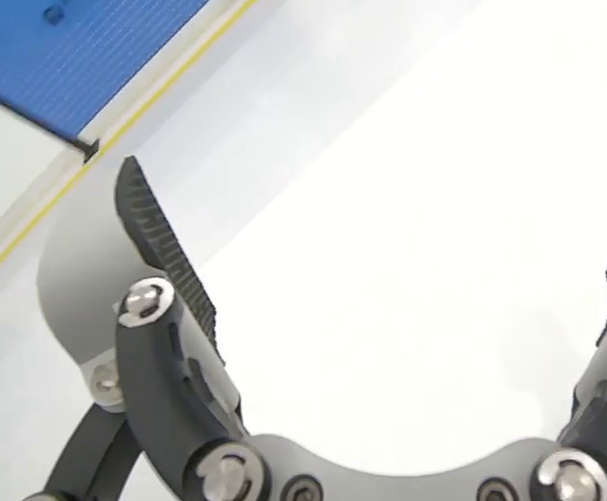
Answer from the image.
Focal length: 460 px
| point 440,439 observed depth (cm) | 29 |
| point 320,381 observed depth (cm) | 36 |
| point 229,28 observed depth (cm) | 237 |
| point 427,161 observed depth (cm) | 37 |
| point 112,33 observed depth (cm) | 235 |
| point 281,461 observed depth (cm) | 7 |
